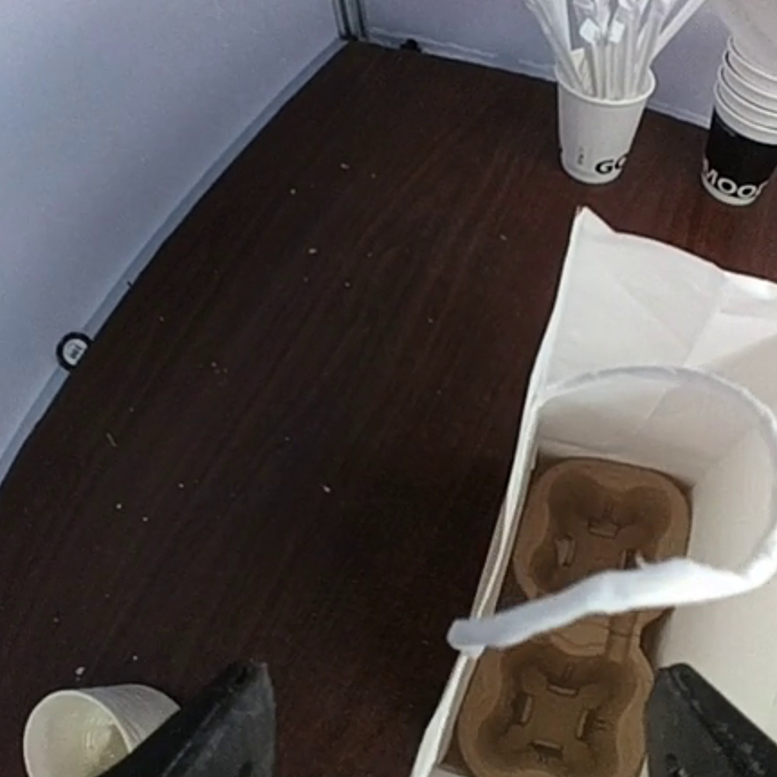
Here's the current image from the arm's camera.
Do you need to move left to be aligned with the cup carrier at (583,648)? no
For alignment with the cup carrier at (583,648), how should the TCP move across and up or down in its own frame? 73 mm right, 189 mm down
